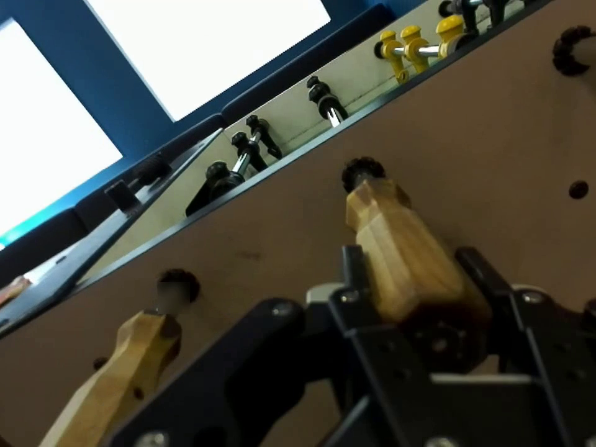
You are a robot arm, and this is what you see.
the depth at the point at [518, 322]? 11.0 centimeters
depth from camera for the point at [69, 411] 18.8 centimeters
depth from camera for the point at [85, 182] 401.6 centimeters
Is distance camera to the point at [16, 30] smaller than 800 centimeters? yes
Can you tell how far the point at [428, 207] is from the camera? 30.4 centimeters
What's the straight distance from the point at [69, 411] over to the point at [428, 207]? 23.0 centimeters
